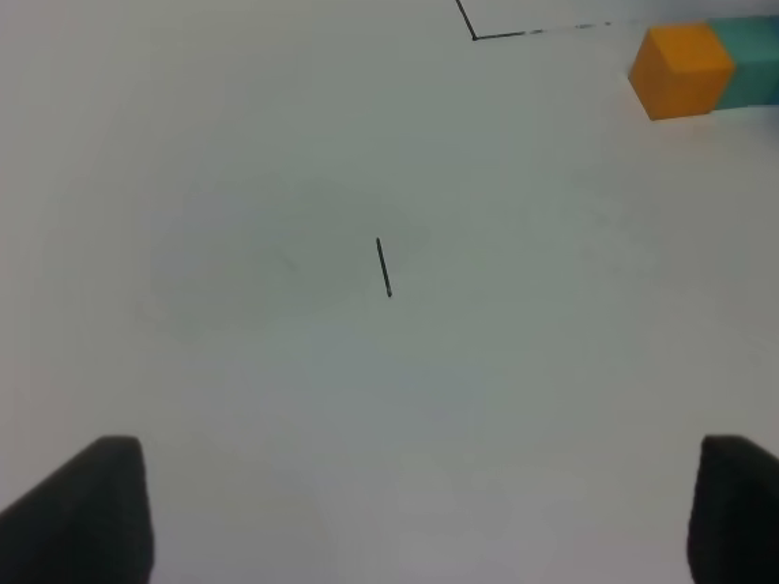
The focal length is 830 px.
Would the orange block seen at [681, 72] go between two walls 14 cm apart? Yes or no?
Yes.
